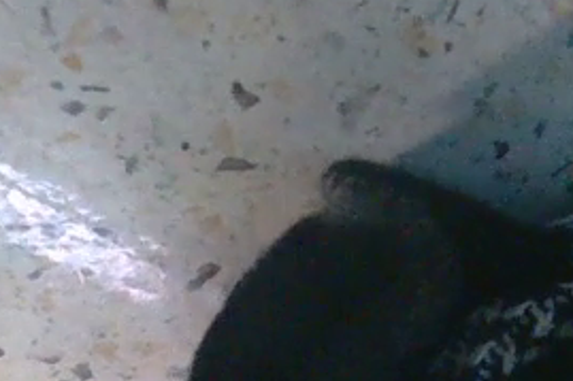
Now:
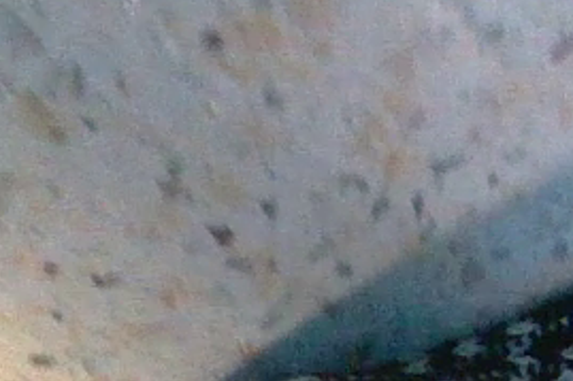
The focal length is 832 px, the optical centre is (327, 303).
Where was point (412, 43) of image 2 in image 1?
out of view
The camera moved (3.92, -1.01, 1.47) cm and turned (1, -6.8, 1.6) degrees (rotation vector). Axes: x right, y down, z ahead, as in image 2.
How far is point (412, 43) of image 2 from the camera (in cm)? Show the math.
Same point in image 1: out of view, so can't triangulate
Depth ≈ 6.8 cm
